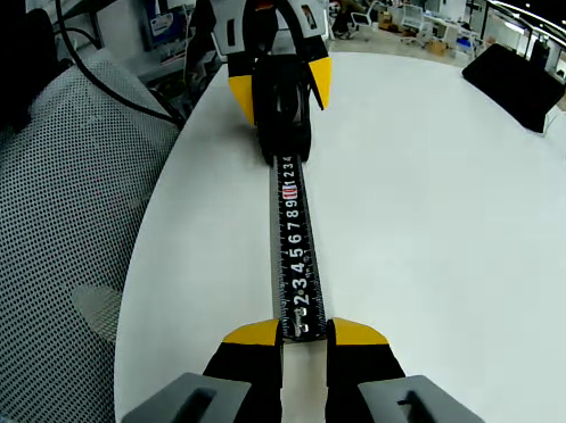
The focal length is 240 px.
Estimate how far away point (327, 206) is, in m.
0.183
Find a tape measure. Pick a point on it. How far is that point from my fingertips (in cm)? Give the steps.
Where the fingertips would meet: at (313, 310), depth ~ 12.5 cm
Tape measure: at (298, 282), depth ~ 13.1 cm
Ahead = object depth - fingertip depth = 13.1 - 12.5 = 0.6 cm
Right of the fingertips ~ -0.8 cm
Down from the fingertips ~ -1.5 cm
Total distance = sqrt(ahead**2 + right**2 + down**2) = sqrt(0.6**2 + (-0.8)**2 + (-1.5)**2) = 1.8 cm
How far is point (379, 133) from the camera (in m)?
0.245
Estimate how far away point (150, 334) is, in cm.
11.6
